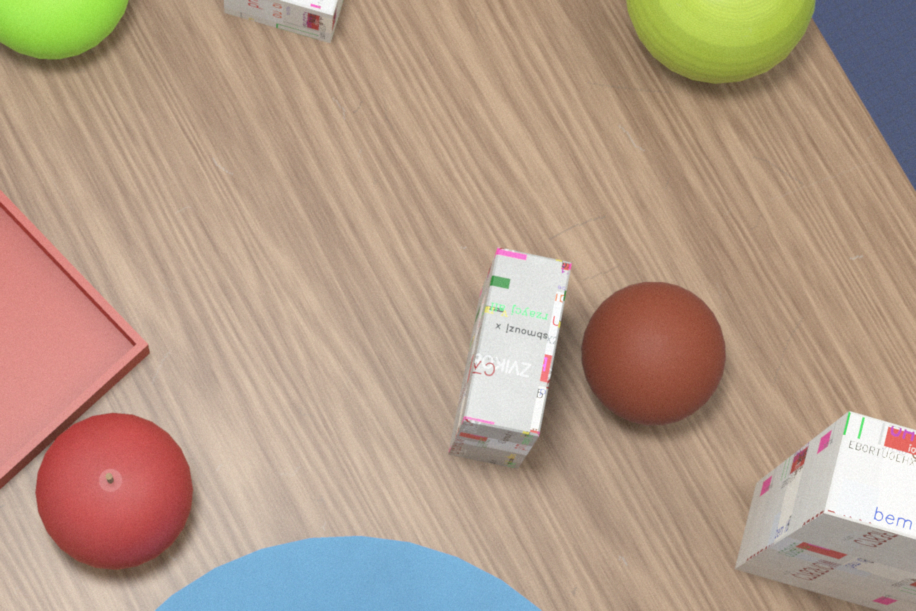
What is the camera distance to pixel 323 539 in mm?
982

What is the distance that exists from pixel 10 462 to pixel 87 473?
1.96 inches

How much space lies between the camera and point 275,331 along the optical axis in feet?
3.344

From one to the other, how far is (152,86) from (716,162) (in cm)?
23.3

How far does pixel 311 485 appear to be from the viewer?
1007 mm

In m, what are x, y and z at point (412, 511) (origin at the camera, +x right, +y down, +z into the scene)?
(-0.018, 0.082, 1.008)

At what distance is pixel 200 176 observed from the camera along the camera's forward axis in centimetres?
103.1

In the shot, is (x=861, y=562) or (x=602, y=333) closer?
(x=861, y=562)

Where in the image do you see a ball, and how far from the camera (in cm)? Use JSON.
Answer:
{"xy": [653, 353], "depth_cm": 97.2}

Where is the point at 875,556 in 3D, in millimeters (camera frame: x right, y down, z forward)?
(148, 89, 903)

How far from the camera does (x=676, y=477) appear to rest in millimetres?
1019

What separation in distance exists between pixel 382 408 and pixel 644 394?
109 millimetres

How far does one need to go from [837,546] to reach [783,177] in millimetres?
201

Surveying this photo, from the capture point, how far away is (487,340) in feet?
3.094

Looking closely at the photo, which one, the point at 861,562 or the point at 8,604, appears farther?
the point at 8,604

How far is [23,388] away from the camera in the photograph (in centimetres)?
100.4

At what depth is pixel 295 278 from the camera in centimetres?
102.5
